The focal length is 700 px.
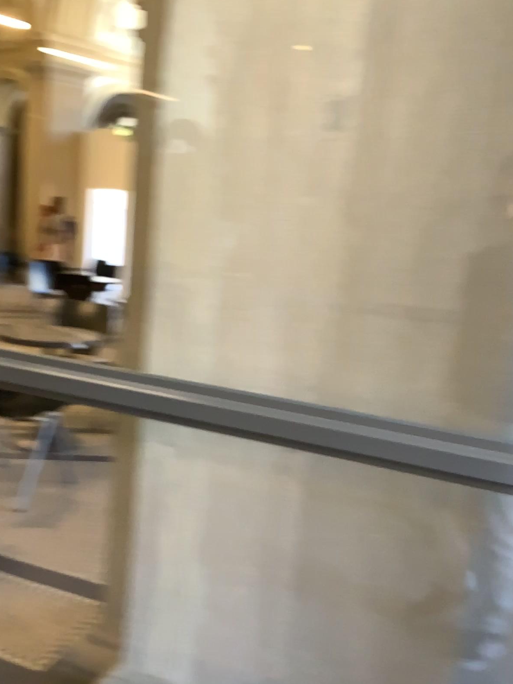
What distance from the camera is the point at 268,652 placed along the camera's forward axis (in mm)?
1703

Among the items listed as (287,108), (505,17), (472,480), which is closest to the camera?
(472,480)

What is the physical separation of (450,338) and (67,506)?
2536 millimetres

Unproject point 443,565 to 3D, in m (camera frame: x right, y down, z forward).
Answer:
(0.41, 0.49, 1.53)

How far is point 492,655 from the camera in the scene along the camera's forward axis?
5.55ft

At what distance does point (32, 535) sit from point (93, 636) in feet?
3.81

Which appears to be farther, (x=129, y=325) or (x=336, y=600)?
(x=129, y=325)

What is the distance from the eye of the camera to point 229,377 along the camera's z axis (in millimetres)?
1654

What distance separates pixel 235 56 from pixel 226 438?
868mm

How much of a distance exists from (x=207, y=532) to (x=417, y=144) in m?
1.03

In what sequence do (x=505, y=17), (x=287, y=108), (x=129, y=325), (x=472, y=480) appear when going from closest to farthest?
(x=472, y=480) < (x=505, y=17) < (x=287, y=108) < (x=129, y=325)

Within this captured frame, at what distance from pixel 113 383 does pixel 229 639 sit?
83 centimetres

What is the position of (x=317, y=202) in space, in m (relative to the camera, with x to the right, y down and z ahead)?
(0.13, -0.30, 1.54)

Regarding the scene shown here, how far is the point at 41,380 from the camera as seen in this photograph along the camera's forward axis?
1.36m

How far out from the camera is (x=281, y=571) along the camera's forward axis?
167 centimetres

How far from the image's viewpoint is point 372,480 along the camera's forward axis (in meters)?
1.56

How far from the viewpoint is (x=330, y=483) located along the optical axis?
1597 mm

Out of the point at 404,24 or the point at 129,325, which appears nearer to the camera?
the point at 404,24

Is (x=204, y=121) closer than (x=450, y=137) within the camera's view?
No

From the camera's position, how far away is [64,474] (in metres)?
3.85

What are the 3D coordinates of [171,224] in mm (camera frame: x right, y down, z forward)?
(-202, -278, 1665)

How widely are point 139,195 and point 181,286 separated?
33cm

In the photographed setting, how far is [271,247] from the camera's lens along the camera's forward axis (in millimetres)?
1586
